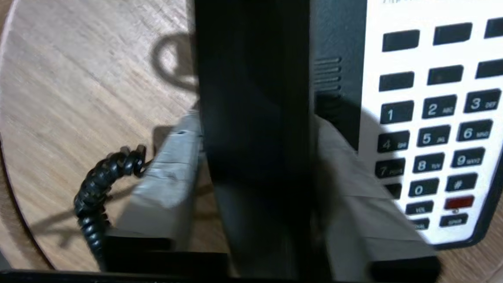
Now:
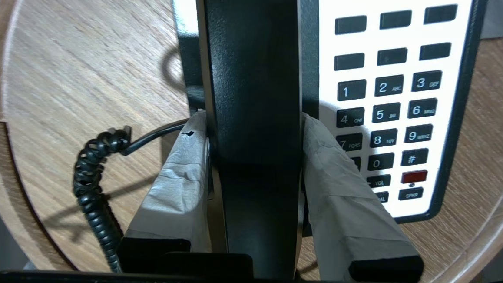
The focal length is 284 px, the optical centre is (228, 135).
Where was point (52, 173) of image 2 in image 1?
[48, 189]
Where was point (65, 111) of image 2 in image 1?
[64, 123]
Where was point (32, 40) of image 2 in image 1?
[29, 44]
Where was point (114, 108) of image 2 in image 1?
[118, 121]
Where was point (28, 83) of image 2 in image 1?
[24, 92]
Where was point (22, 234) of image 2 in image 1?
[14, 253]
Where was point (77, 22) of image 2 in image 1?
[80, 26]
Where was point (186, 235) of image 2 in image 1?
on the gripper
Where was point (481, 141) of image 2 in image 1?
out of view
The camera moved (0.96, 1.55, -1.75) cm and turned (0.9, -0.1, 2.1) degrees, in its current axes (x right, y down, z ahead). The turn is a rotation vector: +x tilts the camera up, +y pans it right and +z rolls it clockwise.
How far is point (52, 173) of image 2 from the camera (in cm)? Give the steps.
Same point in image 1: (48, 189)
Lens distortion: small
With the camera's turn undone = (48, 189) rotated by (-0.9, 0.1, -2.1) degrees = (50, 200)
Parallax in y = 200 - 173 = 27 px
Pixels from centre = 200 - 135 = 65 px
Depth = (focal length · move down - pixels from centre · move ahead) / parallax = (284 · 1.55 - 65 · (-1.75)) / 27 = (440.2 - (-113.75)) / 27 = 553.95 / 27 = 20.5 cm
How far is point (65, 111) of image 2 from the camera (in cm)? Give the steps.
Same point in image 1: (64, 123)
Lens distortion: small
With the camera's turn undone = (64, 123) rotated by (-0.9, 0.1, -2.1) degrees = (64, 133)
Parallax in y = 133 - 111 = 22 px
Pixels from centre = 133 - 135 = -2 px
Depth = (focal length · move down - pixels from centre · move ahead) / parallax = (284 · 1.55 - (-2) · (-1.75)) / 22 = (440.2 - 3.5) / 22 = 436.7 / 22 = 19.8 cm
